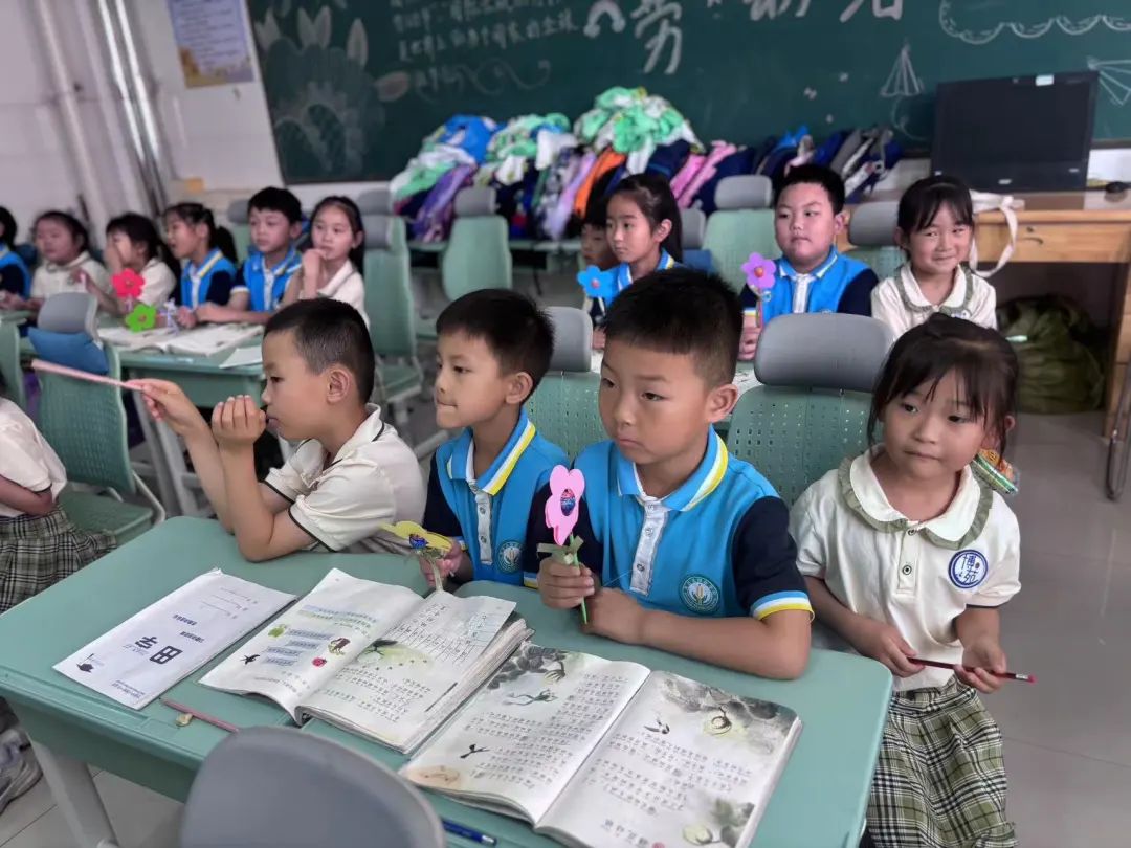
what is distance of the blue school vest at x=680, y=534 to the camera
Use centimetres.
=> Somewhere near 123.9 cm.
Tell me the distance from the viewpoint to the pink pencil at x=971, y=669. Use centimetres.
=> Somewhere near 120.5 cm.
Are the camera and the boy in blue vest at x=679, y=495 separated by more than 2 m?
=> no
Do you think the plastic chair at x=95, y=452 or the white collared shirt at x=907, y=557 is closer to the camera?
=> The white collared shirt is the nearer one.
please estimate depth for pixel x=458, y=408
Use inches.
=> It's 54.8 in away.
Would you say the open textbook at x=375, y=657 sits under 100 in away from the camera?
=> yes
